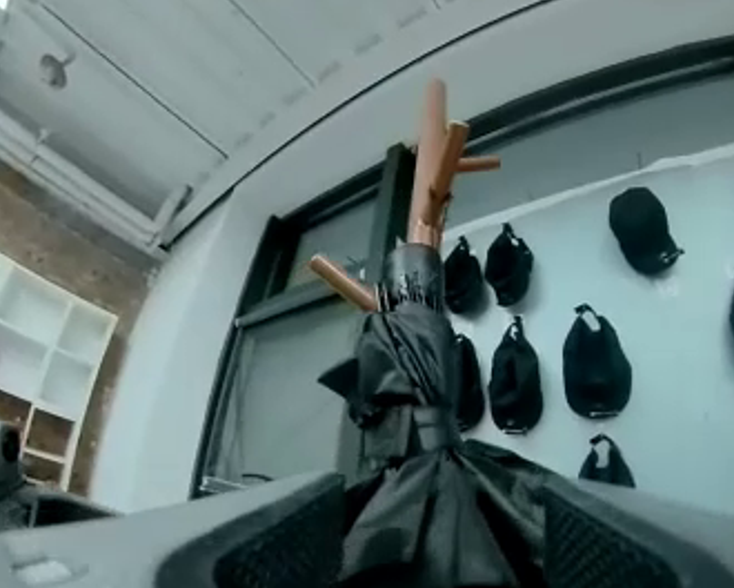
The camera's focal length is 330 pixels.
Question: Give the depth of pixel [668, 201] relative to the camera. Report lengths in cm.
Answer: 66.6 centimetres

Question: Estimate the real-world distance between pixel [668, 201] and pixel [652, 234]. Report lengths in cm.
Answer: 17.2 centimetres

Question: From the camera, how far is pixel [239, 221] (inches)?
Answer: 74.4 inches

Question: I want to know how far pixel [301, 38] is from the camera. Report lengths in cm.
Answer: 140.8 centimetres

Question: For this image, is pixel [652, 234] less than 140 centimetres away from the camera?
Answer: Yes

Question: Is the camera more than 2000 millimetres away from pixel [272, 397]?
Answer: No

